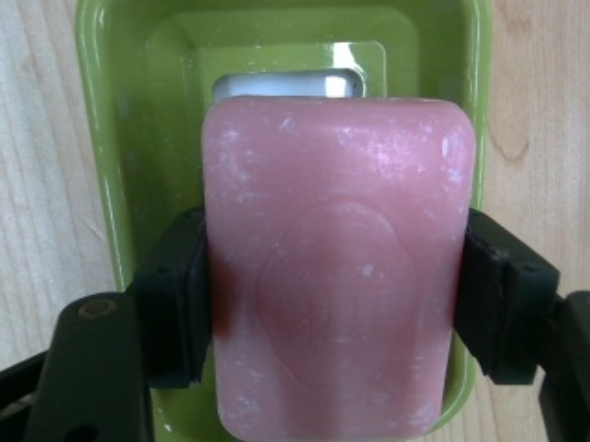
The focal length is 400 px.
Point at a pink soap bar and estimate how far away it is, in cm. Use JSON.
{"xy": [336, 174], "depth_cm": 6.5}
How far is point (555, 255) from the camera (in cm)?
14.8
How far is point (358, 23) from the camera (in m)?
0.110
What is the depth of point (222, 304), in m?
0.076
